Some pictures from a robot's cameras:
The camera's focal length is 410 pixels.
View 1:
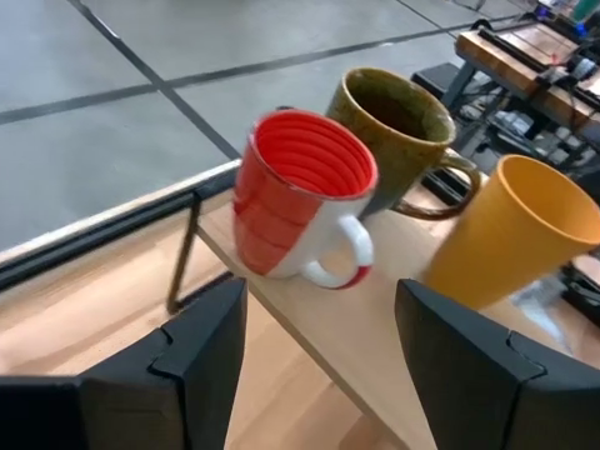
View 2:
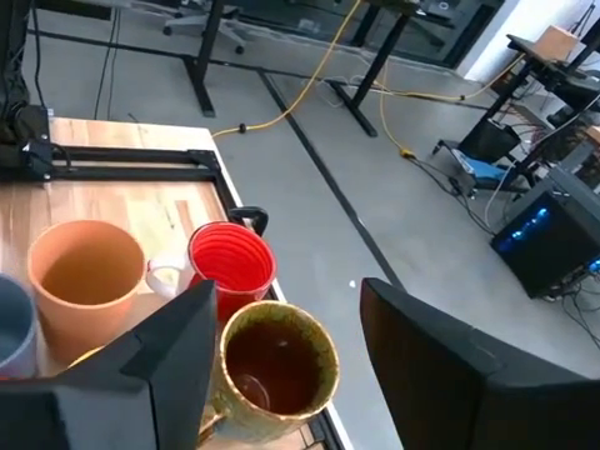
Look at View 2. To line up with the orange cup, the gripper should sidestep left.
